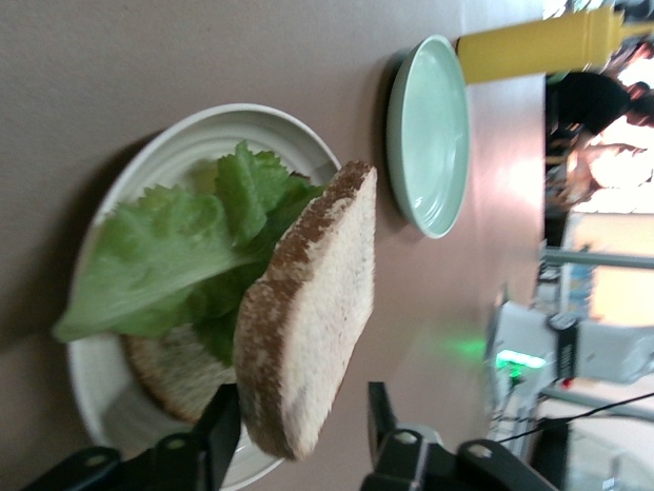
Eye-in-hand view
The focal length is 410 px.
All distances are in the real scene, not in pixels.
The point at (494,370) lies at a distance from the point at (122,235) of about 81 cm.
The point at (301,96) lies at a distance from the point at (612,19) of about 37 cm.
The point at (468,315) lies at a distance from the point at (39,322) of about 62 cm.
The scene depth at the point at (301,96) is 28 cm.
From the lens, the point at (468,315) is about 66 cm away.
